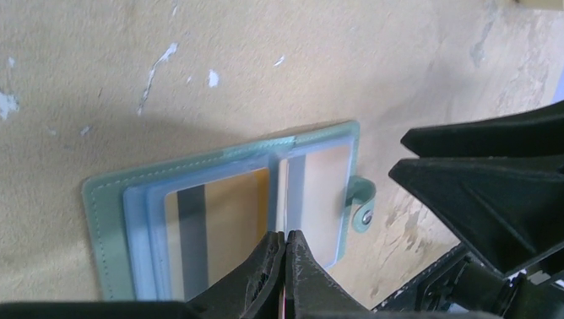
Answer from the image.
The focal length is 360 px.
[request] Work out whether the spot at (367, 62) or the spot at (242, 13) is the more distant one.
[A] the spot at (242, 13)
[B] the spot at (367, 62)
[reply] B
[request] depth of the spot at (448, 281)
[A] 452 millimeters
[B] 250 millimeters
[reply] A
[request] I'm trying to tell which is farther from the camera, the spot at (501, 192) or the spot at (113, 170).
[A] the spot at (113, 170)
[B] the spot at (501, 192)
[reply] B
[request] Estimate depth: the spot at (190, 170).
[A] 162 millimeters
[B] 84 millimeters
[reply] A
[request] how far away is the spot at (66, 2) from the camera in this shot
[A] 13 millimeters
[B] 27 millimeters
[C] 117 millimeters
[D] 56 millimeters
[reply] C
